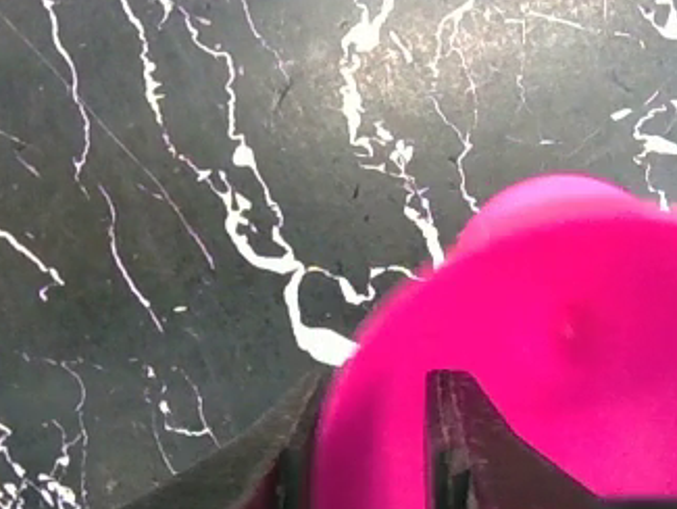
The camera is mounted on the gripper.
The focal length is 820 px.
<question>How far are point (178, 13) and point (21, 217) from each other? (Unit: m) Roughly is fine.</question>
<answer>about 0.09m</answer>
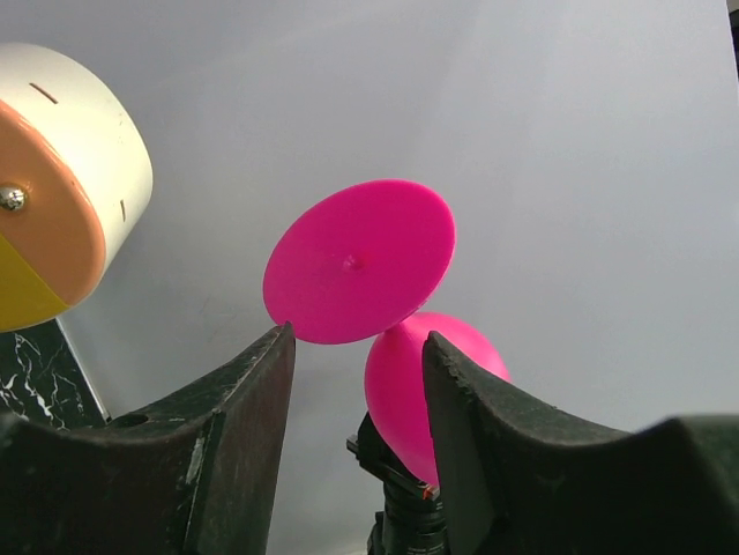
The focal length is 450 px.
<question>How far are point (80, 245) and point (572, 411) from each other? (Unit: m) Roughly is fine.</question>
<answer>about 0.65m</answer>
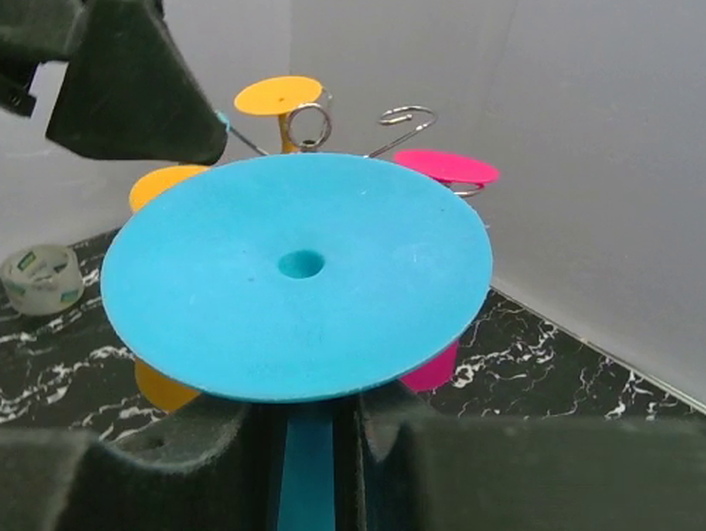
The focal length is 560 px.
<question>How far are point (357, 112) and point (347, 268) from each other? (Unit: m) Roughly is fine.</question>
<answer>about 0.89m</answer>
